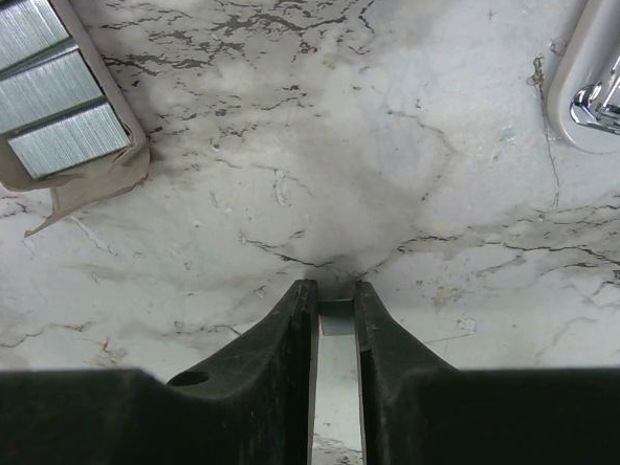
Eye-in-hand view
The range from the camera to the thin staple strip at (336, 319) is 15 cm.
From the thin staple strip at (336, 319) to point (114, 26) it is 11 cm.
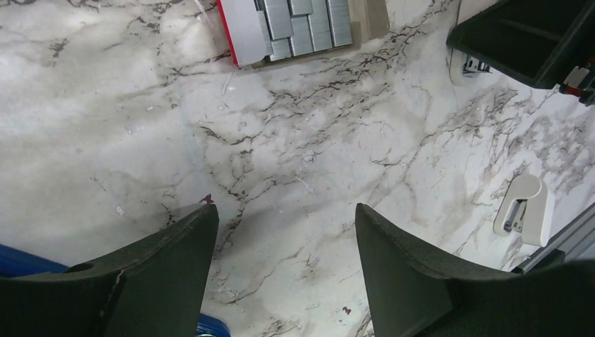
The range from the camera to the marble desk at (105, 127) is 12 cm.
From point (435, 283) to the marble desk at (105, 127) it is 13 cm.
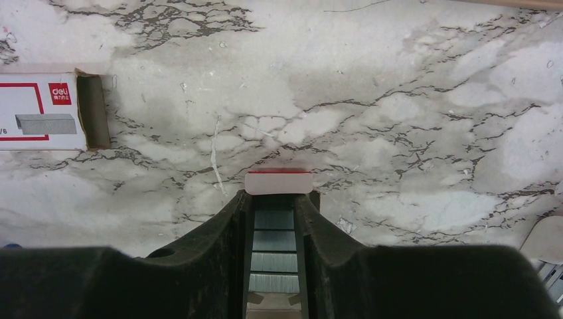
The range from the camera to point (549, 280) is 16 cm.
From point (455, 111) to the box at (42, 111) it is 21 cm.
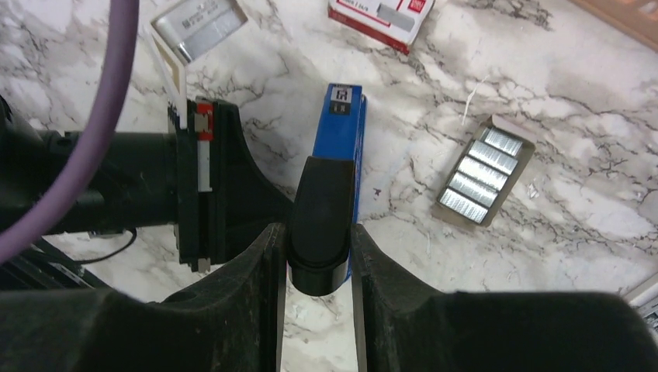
The range from the camera to the opened stapler at (341, 128) is 18 cm.
From the red-and-white box at (380, 19) to point (147, 279) it is 29 cm.
